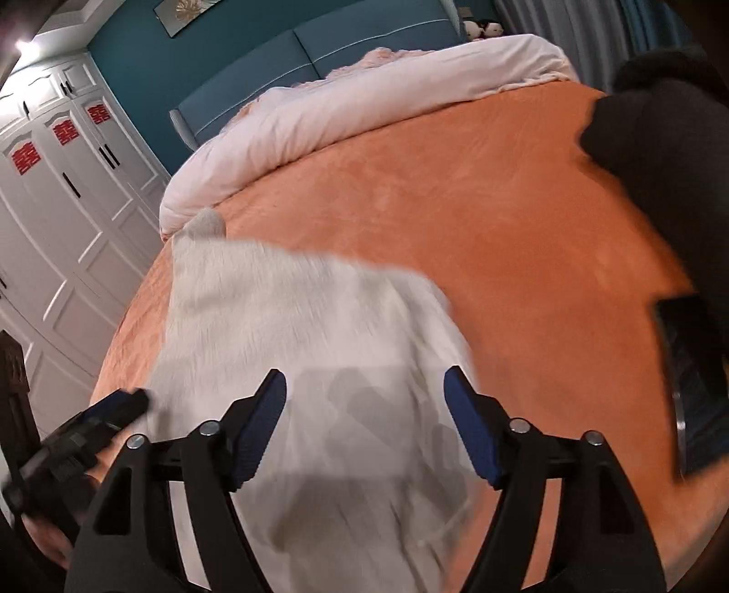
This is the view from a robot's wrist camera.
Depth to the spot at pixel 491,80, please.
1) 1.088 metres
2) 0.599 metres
2

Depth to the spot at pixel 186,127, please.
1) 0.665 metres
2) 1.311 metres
2

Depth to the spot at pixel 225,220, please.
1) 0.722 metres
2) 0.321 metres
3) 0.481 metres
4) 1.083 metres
1

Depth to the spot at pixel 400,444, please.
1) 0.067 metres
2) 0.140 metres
2

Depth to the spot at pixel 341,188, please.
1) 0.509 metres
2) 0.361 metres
1

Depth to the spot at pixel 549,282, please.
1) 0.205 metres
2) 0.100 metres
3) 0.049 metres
1

